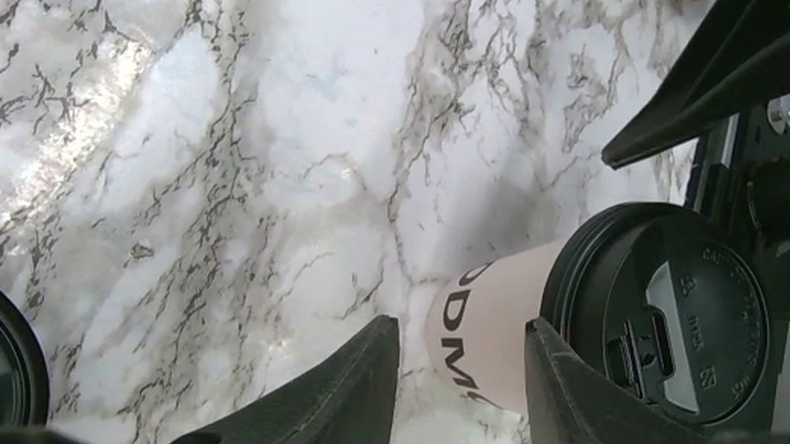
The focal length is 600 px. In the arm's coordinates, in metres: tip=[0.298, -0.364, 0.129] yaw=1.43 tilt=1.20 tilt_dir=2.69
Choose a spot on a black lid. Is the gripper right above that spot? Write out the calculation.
Black lid: pixel (20, 364)
Spot straight below the gripper: (297, 351)
Gap right in the picture ≈ -0.087 m
Gap up in the picture ≈ -0.007 m
Picture right, in the arm's axes = (cos(yaw), sin(yaw)) = (cos(1.43), sin(1.43)) = (0.140, 0.990)
Picture up, in the arm's axes = (-sin(yaw), cos(yaw)) = (-0.990, 0.140)
Move = gap right × picture right + gap up × picture up = -0.087 × (0.140, 0.990) + (-0.007) × (-0.990, 0.140) = (-0.005, -0.087) m
Goal = tip + move = (0.298, -0.364) + (-0.005, -0.087) = (0.293, -0.451) m
Length of the move = √((-0.005)² + (-0.087)²) = 0.087 m
Lined up (within 0.02 m)? 0.087 ≥ 0.02, so no
